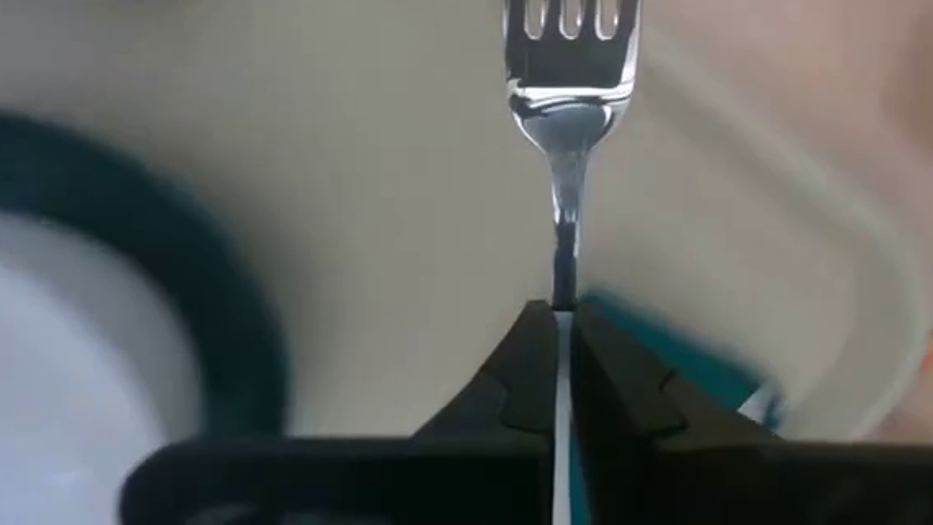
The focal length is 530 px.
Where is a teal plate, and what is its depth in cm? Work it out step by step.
Pixel: (203, 305)
Edges: (3, 114), (288, 403)
Span in the image = √((288 − 3)² + (403 − 114)²) = 406 px
True span ≈ 15.8 cm
Distance = focal length × true span ÷ span in the image = 530 × 15.8 ÷ 406 = 20.6 cm
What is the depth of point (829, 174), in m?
0.230
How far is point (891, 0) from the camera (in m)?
0.211
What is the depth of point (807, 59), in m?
0.215
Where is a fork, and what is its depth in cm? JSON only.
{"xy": [568, 41], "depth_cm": 10.8}
